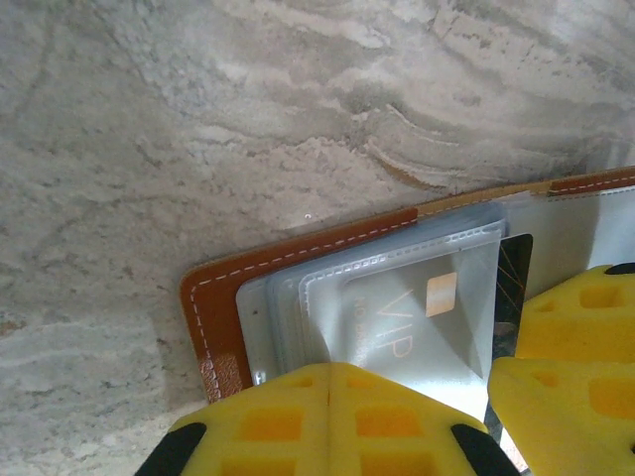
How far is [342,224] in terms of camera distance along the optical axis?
0.296 feet

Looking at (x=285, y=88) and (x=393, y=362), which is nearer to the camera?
(x=285, y=88)

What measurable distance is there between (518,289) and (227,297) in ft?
0.255

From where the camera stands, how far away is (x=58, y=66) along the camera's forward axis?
0.186ft

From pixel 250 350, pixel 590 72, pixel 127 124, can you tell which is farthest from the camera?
pixel 590 72

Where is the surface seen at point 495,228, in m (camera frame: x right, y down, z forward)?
(0.043, -0.002, 0.096)

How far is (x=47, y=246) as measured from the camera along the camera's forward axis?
65mm

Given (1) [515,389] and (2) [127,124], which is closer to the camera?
(2) [127,124]

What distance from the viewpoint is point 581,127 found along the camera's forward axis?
4.51 inches

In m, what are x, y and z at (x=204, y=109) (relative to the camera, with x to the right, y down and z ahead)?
(-0.021, -0.023, 0.068)

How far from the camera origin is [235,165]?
0.074 metres

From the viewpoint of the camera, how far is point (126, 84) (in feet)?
0.201

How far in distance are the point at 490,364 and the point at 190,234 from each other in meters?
0.091

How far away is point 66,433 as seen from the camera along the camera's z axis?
8.1 cm

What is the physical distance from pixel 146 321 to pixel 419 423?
5.6 centimetres

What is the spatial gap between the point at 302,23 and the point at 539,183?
7.8cm

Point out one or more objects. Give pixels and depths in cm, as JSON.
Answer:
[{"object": "grey card", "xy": [406, 327], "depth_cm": 9.5}]

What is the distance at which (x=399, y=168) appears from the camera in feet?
0.300
